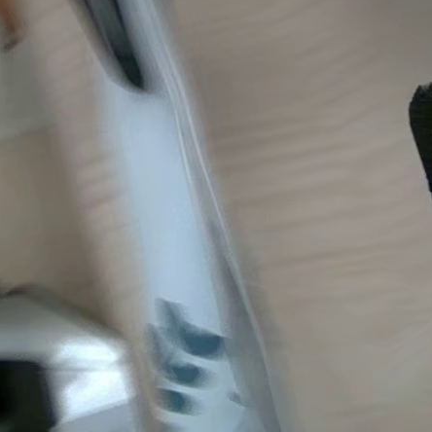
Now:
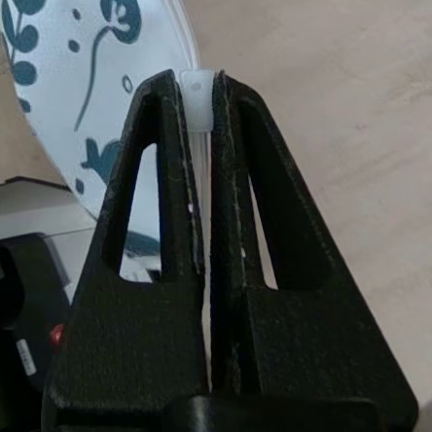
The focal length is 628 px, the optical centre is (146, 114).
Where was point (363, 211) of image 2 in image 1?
out of view
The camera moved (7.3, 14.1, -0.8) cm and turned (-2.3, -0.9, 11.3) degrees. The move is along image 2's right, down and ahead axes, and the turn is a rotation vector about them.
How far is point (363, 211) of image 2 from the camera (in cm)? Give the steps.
In image 1: out of view, so can't triangulate
Estimated depth ≈ 20.1 cm
